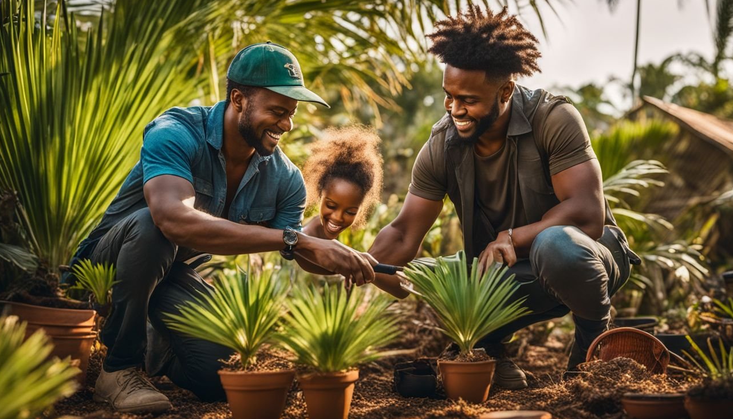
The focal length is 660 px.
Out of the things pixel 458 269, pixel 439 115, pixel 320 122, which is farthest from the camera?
pixel 439 115

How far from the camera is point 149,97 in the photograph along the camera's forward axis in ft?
13.0

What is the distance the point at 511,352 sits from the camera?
434 centimetres

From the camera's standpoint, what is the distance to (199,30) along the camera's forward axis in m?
4.44

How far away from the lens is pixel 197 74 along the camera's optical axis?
451cm

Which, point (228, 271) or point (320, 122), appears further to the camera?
point (320, 122)

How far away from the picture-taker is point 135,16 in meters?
4.08

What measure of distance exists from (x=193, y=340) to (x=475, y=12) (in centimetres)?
213

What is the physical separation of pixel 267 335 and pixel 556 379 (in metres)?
1.79

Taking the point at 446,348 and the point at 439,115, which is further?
the point at 439,115

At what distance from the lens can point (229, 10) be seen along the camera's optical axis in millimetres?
4573

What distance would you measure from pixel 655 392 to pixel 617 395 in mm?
131

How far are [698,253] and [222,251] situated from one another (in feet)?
14.3

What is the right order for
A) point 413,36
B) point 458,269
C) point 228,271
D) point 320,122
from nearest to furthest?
point 458,269, point 228,271, point 413,36, point 320,122

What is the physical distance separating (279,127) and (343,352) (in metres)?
1.30

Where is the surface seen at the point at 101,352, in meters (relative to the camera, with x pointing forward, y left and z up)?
(3.55, 1.44, -0.77)

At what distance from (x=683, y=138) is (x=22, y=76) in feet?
28.7

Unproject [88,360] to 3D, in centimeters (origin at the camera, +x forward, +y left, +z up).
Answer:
(322, 137, -74)

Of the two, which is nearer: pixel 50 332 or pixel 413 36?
pixel 50 332

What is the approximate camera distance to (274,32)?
5083 millimetres

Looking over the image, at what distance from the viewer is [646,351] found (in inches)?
108

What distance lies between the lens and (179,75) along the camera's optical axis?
4506mm

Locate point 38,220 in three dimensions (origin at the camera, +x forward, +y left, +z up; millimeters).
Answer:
(3444, 1730, -57)
